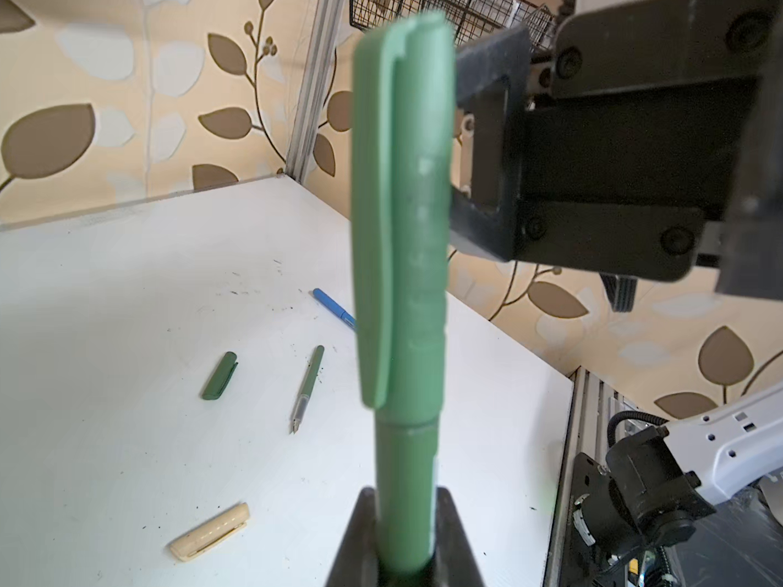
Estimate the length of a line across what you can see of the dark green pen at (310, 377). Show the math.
Real size ≈ 11.4 cm
Endpoints: (291, 433), (321, 345)
Size in the image = sqrt((321 - 291)^2 + (433 - 345)^2) = 93 px
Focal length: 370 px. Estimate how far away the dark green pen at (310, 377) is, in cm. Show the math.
Distance = focal length * real size / size in the image = 370 * 11.4 / 93 = 45.4 cm
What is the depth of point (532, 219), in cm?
12.6
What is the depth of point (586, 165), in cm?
11.7
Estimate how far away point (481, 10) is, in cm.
55.8
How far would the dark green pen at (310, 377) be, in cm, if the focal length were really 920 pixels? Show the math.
Distance = focal length * real size / size in the image = 920 * 11.4 / 93 = 112.8 cm
